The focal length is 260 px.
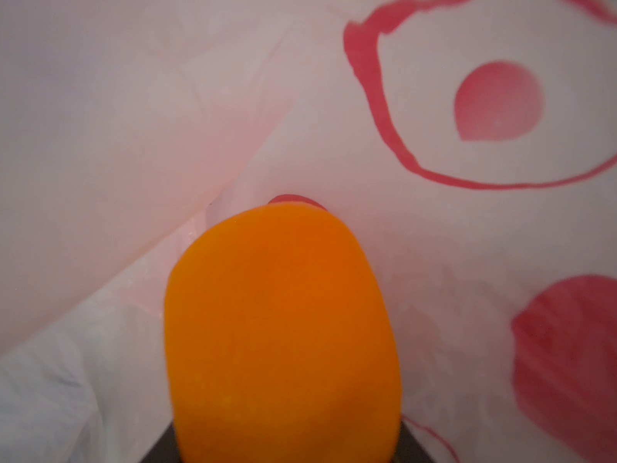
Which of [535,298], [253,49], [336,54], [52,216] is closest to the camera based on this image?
[535,298]

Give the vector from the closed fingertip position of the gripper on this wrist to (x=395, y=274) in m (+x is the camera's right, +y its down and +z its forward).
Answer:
(0.043, -0.031, 0.012)

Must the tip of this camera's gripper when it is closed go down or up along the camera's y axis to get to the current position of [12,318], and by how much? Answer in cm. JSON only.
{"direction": "down", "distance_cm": 2.8}

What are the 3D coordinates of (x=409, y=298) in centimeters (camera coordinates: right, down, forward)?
(3.9, 2.4, 10.6)

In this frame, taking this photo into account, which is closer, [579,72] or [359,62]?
[579,72]

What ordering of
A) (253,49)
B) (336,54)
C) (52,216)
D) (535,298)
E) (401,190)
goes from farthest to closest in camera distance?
(52,216)
(253,49)
(336,54)
(401,190)
(535,298)

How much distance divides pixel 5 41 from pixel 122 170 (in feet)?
0.458

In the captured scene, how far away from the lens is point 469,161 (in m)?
0.107

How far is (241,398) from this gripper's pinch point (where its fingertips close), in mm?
45

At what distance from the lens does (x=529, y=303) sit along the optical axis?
9.3 cm

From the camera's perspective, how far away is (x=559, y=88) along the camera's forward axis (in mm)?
101

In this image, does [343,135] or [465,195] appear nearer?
[465,195]

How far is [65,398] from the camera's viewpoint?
0.163m

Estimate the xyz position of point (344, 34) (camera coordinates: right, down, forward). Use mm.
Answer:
(19, -99, 139)

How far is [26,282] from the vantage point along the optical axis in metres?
0.218

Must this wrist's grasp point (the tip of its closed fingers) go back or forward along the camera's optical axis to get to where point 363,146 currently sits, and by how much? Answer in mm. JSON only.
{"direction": "forward", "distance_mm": 27}

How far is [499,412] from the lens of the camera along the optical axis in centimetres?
9.1

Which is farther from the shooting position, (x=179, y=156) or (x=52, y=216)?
(x=52, y=216)

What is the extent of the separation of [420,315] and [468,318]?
1.5cm

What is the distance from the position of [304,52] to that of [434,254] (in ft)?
0.405

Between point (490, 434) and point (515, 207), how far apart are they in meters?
0.071

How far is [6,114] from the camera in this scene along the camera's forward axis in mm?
206

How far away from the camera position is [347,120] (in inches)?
5.08

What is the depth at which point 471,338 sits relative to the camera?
97 millimetres

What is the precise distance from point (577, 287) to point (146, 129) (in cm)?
25.2

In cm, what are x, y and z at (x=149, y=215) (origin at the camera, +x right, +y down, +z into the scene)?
(-11.2, -1.1, 17.2)

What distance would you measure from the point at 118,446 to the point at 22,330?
0.509 feet
